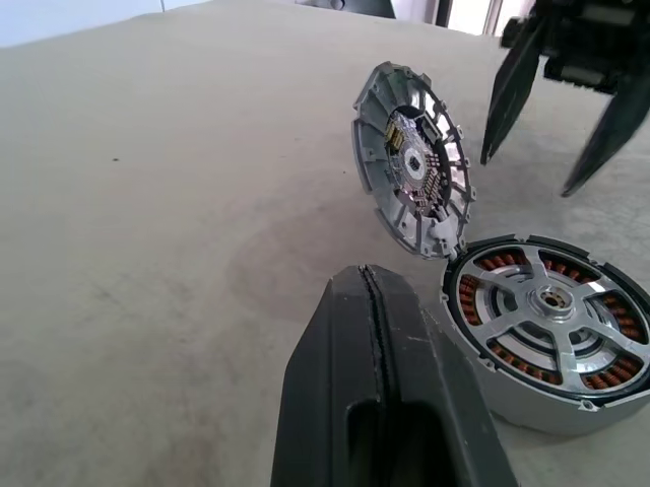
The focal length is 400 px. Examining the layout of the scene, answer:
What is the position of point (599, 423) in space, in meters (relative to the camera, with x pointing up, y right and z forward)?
(-0.066, 0.099, 0.143)

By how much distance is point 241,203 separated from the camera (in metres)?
0.260

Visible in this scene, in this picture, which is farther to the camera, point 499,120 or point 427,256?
point 499,120

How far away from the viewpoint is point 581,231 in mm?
252

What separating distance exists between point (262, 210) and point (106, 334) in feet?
0.377

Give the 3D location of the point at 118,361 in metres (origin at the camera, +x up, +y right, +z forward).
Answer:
(-0.051, -0.091, 0.170)

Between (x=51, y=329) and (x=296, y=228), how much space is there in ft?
0.442

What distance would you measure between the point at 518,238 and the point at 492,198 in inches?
3.23

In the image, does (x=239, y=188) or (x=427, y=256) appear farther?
(x=239, y=188)

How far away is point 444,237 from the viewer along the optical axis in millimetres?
182

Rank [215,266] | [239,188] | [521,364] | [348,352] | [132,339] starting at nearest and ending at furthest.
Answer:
1. [348,352]
2. [521,364]
3. [132,339]
4. [215,266]
5. [239,188]

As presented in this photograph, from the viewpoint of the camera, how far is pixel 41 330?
182 millimetres

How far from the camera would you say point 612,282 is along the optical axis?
177 millimetres

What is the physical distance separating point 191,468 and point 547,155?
1.088 feet

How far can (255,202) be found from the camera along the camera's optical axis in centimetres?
26.2

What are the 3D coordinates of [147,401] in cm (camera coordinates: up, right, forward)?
(-6.3, -7.2, 15.7)

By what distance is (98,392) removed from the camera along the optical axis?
0.523 feet

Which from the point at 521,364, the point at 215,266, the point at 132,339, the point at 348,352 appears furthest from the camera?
the point at 215,266

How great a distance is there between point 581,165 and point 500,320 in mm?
100

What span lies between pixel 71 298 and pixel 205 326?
0.073 m

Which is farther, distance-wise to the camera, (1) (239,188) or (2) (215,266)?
(1) (239,188)

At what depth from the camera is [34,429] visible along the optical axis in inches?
5.87

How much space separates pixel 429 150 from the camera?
197 millimetres
